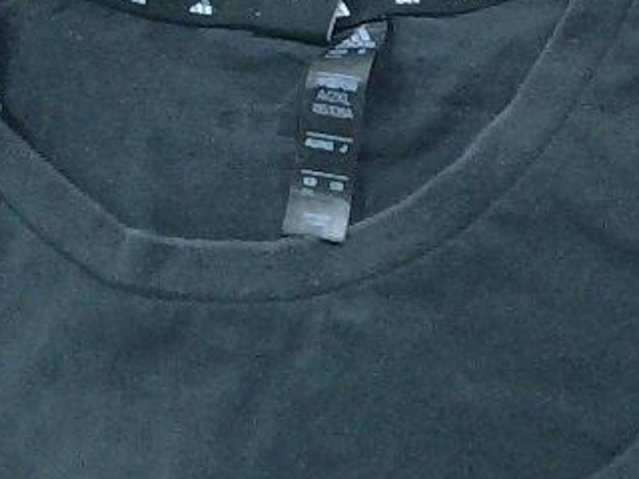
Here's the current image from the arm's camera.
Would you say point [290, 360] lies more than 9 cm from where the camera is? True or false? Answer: True
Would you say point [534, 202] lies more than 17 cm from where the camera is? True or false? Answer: True
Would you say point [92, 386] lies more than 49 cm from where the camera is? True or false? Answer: False
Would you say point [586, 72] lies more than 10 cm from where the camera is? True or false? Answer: True
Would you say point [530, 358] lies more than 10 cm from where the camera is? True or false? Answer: True
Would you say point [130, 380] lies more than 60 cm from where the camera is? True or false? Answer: False
